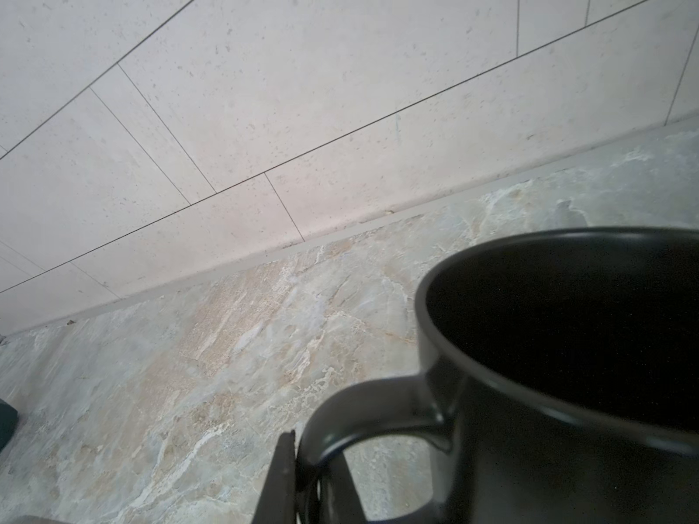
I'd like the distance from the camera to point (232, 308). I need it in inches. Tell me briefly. In camera coordinates, point (232, 308) has a depth of 11.3 inches.
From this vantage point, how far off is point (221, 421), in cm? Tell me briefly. From the viewpoint of this photo, point (221, 421) is 21.1 centimeters away.
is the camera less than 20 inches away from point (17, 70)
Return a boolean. True
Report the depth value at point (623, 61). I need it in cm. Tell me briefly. Point (623, 61) appears at a camera distance of 23.7 centimeters.
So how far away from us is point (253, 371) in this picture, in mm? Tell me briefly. Point (253, 371) lies at roughly 231 millimeters from the camera.
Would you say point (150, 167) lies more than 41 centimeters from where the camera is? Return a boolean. False
